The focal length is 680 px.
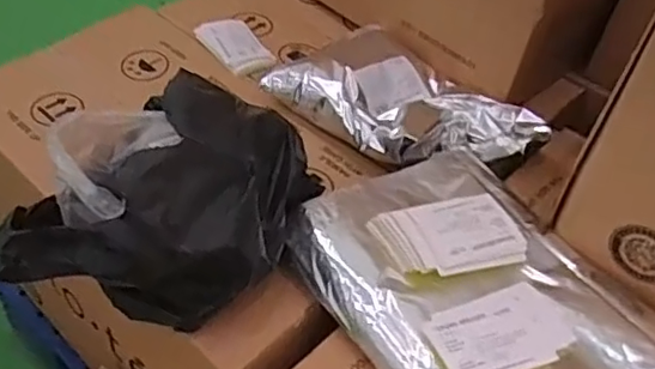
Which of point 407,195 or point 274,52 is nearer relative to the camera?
point 407,195

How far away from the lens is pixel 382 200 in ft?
1.93

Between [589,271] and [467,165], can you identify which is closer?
[589,271]

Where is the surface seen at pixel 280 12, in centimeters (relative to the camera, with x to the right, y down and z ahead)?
(-5.9, -21.6, 85.3)

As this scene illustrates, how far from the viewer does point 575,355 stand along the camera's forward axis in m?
0.49

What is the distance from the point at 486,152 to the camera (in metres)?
0.67

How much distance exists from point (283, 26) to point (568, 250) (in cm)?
43.9

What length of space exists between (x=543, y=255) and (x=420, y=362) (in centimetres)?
16.2

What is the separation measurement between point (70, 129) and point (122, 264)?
119mm

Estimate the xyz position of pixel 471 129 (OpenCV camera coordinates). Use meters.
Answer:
(0.139, -0.053, 0.674)

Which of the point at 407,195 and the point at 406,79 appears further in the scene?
the point at 406,79

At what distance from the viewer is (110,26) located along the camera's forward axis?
771mm

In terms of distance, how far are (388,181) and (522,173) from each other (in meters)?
0.17

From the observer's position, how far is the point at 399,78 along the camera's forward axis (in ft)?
2.35

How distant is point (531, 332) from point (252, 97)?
0.41m

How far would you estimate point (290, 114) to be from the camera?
72.3cm

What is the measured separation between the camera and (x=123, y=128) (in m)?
0.53

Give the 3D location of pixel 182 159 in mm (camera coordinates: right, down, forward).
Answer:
(-97, -16, 450)

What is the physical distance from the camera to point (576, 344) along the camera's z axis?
49.9 centimetres

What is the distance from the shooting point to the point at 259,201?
0.51m

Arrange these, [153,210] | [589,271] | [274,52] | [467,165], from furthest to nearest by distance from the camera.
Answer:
[274,52] → [467,165] → [589,271] → [153,210]

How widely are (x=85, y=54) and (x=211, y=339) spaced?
1.282 feet

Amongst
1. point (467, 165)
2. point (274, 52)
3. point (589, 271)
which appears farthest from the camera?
point (274, 52)
